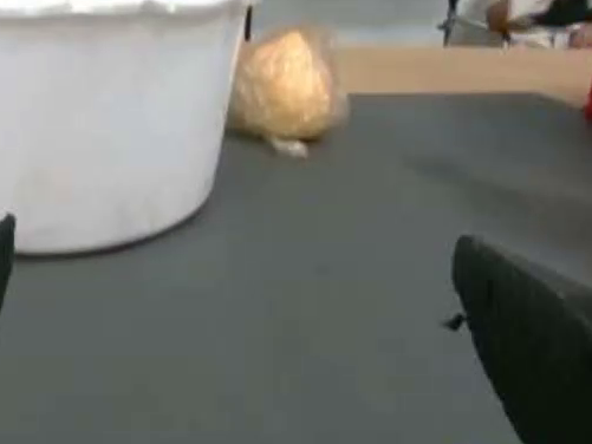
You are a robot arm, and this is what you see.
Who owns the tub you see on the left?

I can't tell from the photo who owns the tub.

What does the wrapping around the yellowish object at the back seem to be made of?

It seems to be made of clear plastic.

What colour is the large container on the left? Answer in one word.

White

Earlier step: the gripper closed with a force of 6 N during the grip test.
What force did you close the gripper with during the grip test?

I closed the gripper with a force of 6 N.

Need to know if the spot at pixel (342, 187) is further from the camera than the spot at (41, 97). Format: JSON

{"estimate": true}

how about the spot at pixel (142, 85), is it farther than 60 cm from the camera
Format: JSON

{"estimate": false}

